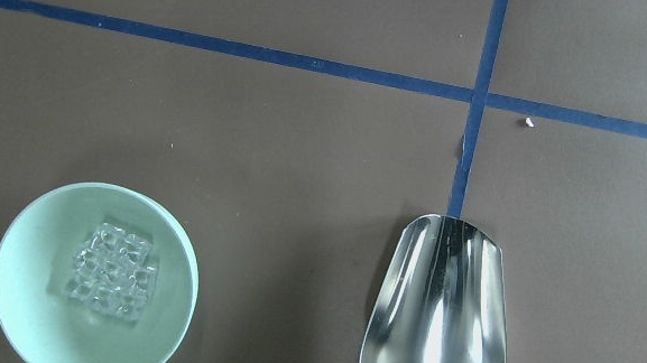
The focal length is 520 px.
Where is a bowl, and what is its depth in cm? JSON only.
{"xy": [86, 350], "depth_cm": 36.3}
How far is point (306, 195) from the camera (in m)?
0.384
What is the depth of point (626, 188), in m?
0.374
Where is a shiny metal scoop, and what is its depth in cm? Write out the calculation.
Location: (433, 344)
Edges: (369, 322), (504, 322)
Apparent size = 504 − 369 = 135 px
Real size ≈ 9.5 cm
Distance from the camera = focal length × real size / apparent size = 520 × 9.5 / 135 = 36.6 cm
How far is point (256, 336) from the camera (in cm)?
38.7
